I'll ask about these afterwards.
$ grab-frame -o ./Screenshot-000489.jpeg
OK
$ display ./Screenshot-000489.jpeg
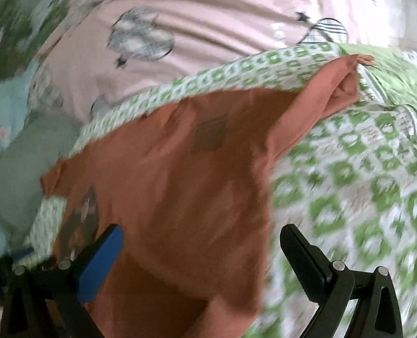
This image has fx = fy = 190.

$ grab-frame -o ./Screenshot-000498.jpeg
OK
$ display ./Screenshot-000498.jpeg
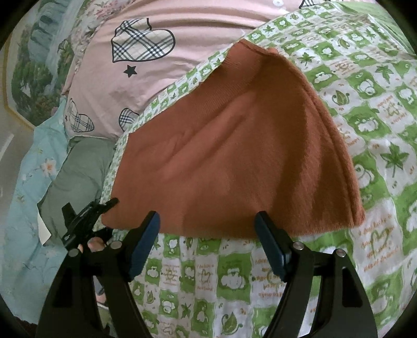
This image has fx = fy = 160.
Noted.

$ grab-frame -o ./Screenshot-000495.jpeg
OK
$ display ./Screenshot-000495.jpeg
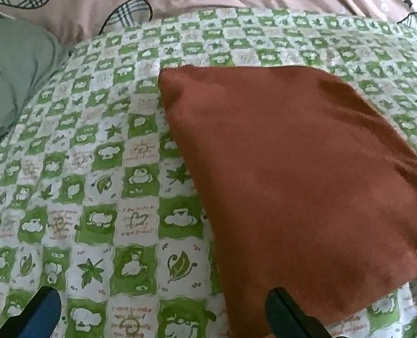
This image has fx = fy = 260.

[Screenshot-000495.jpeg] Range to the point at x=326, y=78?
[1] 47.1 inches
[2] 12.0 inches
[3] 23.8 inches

2

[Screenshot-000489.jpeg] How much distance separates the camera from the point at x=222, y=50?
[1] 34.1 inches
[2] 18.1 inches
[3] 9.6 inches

2

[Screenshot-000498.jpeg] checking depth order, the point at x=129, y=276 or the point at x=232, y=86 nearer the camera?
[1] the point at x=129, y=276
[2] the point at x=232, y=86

1

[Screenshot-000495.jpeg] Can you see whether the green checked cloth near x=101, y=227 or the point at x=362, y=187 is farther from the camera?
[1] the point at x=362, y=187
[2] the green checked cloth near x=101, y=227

2

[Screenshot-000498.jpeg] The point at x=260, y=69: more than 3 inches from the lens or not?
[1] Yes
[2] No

1

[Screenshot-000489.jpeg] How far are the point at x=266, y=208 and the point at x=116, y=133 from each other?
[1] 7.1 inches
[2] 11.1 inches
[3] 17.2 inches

3

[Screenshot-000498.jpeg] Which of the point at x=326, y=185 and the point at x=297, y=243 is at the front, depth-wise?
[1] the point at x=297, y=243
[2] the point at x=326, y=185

1

